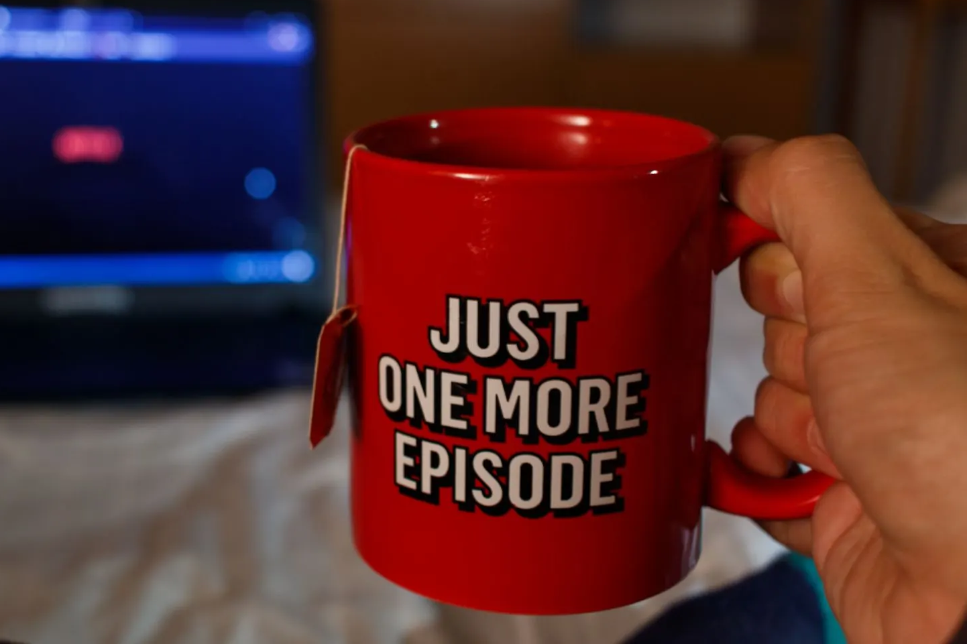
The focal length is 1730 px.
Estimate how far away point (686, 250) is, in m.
0.365
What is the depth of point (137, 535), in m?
0.477
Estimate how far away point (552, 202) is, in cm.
35.2
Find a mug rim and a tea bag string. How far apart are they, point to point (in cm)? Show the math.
Mug rim: pixel (532, 114), depth ≈ 41.3 cm
Tea bag string: pixel (343, 226), depth ≈ 38.8 cm
Offset in the image plane ≈ 5.3 cm
Depth offset = 41.3 − 38.8 = 2.5 cm
Straight-line distance = √(offset in the image plane² + depth offset²) = √(5.3² + 2.5²) = 5.9 cm
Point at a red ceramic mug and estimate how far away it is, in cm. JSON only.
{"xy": [538, 355], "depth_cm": 35.7}
